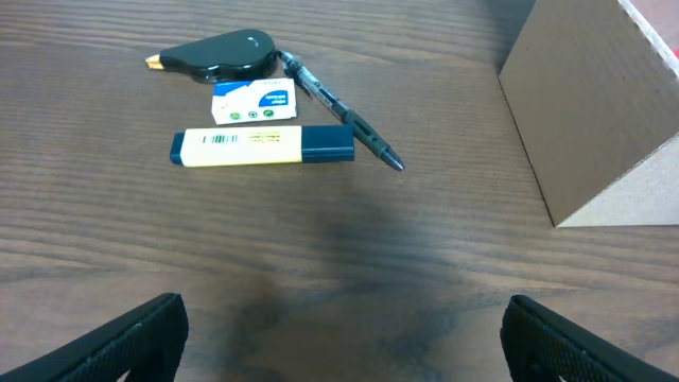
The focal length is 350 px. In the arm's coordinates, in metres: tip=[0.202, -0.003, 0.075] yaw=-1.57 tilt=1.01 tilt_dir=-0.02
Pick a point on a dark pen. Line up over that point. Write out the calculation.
Dark pen: at (298, 72)
Where the gripper would land: (334, 353)
Error right in the image ≈ -0.031 m
Error up in the image ≈ 0.191 m
Image right, in the arm's axes = (cos(yaw), sin(yaw)) = (cos(-1.57), sin(-1.57)) = (0.001, -1.000)
Image up, in the arm's axes = (-sin(yaw), cos(yaw)) = (1.000, 0.001)
Move = error right × image right + error up × image up = -0.031 × (0.001, -1.000) + 0.191 × (1.000, 0.001) = (0.191, 0.031) m
Goal = tip + move = (0.202, -0.003) + (0.191, 0.031) = (0.393, 0.028) m
Distance to move = √(0.191² + 0.031²) = 0.193 m
Lined up before moving (within 0.02 m)? 0.193 ≥ 0.02, so no
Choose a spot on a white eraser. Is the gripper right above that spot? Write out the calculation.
White eraser: at (248, 101)
Where the gripper would land: (334, 353)
Error right in the image ≈ -0.061 m
Error up in the image ≈ 0.153 m
Image right, in the arm's axes = (cos(yaw), sin(yaw)) = (cos(-1.57), sin(-1.57)) = (0.001, -1.000)
Image up, in the arm's axes = (-sin(yaw), cos(yaw)) = (1.000, 0.001)
Move = error right × image right + error up × image up = -0.061 × (0.001, -1.000) + 0.153 × (1.000, 0.001) = (0.153, 0.061) m
Goal = tip + move = (0.202, -0.003) + (0.153, 0.061) = (0.355, 0.058) m
Distance to move = √(0.153² + 0.061²) = 0.165 m
Lined up (within 0.02 m)? 0.165 ≥ 0.02, so no
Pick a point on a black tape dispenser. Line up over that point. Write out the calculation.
Black tape dispenser: at (231, 56)
Where the gripper would land: (334, 353)
Error right in the image ≈ -0.080 m
Error up in the image ≈ 0.196 m
Image right, in the arm's axes = (cos(yaw), sin(yaw)) = (cos(-1.57), sin(-1.57)) = (0.001, -1.000)
Image up, in the arm's axes = (-sin(yaw), cos(yaw)) = (1.000, 0.001)
Move = error right × image right + error up × image up = -0.080 × (0.001, -1.000) + 0.196 × (1.000, 0.001) = (0.196, 0.080) m
Goal = tip + move = (0.202, -0.003) + (0.196, 0.080) = (0.398, 0.077) m
Distance to move = √(0.196² + 0.080²) = 0.212 m
Lined up before moving (within 0.02 m)? 0.212 ≥ 0.02, so no
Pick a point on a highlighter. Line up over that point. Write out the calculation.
Highlighter: at (225, 146)
Where the gripper would land: (334, 353)
Error right in the image ≈ -0.071 m
Error up in the image ≈ 0.115 m
Image right, in the arm's axes = (cos(yaw), sin(yaw)) = (cos(-1.57), sin(-1.57)) = (0.001, -1.000)
Image up, in the arm's axes = (-sin(yaw), cos(yaw)) = (1.000, 0.001)
Move = error right × image right + error up × image up = -0.071 × (0.001, -1.000) + 0.115 × (1.000, 0.001) = (0.115, 0.071) m
Goal = tip + move = (0.202, -0.003) + (0.115, 0.071) = (0.317, 0.068) m
Distance to move = √(0.115² + 0.071²) = 0.135 m
Lined up before moving (within 0.02 m)? 0.135 ≥ 0.02, so no
